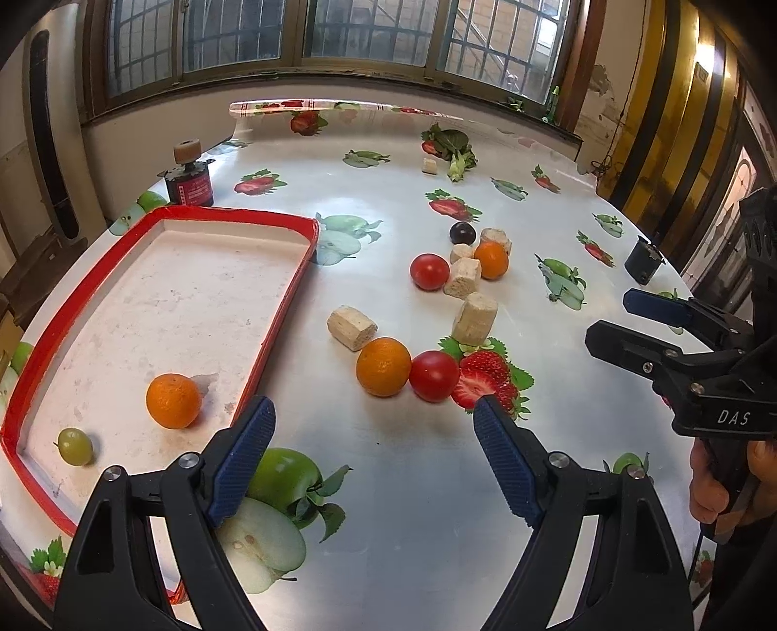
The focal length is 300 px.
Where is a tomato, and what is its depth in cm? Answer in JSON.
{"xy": [433, 375], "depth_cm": 17.4}
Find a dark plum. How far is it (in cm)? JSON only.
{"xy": [463, 233], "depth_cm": 29.7}
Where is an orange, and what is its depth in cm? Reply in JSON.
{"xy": [384, 367], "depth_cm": 16.9}
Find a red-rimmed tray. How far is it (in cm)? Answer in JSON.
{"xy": [287, 301], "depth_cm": 20.2}
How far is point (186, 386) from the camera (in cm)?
14.3
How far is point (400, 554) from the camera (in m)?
0.123
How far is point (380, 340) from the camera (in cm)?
18.0
